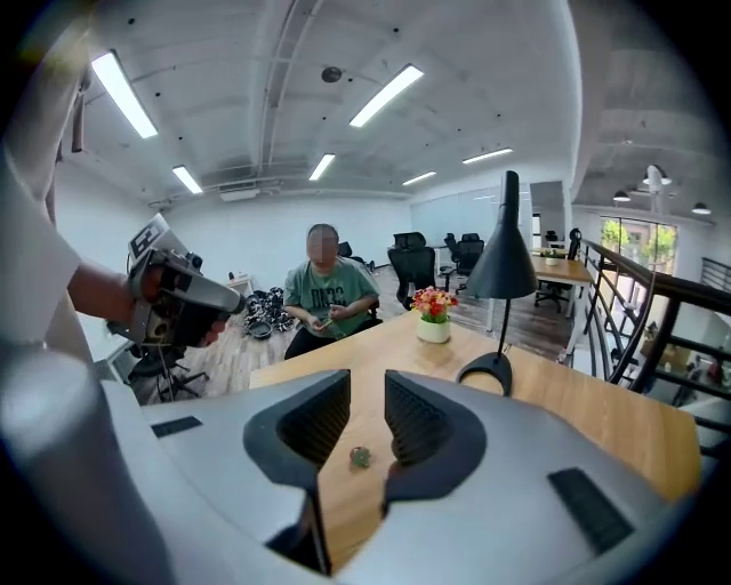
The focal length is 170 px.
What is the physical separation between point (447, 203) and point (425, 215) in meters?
0.865

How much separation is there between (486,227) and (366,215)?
3.721 metres

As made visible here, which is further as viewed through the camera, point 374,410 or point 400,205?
point 400,205

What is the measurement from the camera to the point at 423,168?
471.4cm

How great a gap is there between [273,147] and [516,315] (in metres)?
5.491

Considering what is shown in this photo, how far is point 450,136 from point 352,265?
15.277 feet

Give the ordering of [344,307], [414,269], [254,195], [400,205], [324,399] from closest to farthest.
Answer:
[324,399] → [344,307] → [414,269] → [254,195] → [400,205]

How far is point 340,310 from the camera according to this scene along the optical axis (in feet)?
3.373

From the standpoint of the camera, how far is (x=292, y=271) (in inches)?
41.66

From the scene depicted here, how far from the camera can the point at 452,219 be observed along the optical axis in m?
4.799

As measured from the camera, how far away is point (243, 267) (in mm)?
3857

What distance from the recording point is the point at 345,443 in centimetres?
28.8

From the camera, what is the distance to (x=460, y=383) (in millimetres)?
393

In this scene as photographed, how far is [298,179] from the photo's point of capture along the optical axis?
406.2 cm

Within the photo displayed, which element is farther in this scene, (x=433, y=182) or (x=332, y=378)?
(x=433, y=182)

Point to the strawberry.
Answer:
(359,458)

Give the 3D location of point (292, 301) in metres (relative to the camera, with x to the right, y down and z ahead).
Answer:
(-0.483, 0.081, 1.065)

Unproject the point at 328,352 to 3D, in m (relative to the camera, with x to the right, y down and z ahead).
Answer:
(-0.148, 0.244, 0.623)
